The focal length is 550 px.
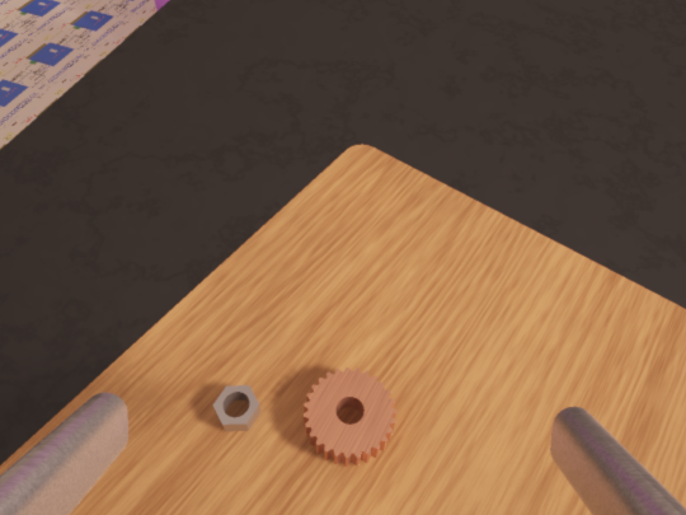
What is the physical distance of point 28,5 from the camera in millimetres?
1584

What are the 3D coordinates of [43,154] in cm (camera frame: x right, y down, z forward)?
(-17.0, -5.9, 31.4)

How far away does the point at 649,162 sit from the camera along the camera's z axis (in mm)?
326

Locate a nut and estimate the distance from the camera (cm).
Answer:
[231,397], 22.7 cm

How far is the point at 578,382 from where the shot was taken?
240 millimetres

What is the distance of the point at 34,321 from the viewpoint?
0.251 metres

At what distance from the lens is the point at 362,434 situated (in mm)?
212

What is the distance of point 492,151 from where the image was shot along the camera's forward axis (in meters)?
0.327

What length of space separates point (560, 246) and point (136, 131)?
25.2cm

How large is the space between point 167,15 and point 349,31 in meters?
0.136

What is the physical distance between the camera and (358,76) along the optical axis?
36.7cm

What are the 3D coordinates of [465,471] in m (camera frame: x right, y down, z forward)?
(0.049, 0.084, 0.216)

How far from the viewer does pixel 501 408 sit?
232 millimetres

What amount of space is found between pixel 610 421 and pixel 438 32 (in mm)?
297

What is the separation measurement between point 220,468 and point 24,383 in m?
0.093

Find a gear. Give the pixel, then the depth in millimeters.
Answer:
(358, 398), 221 millimeters
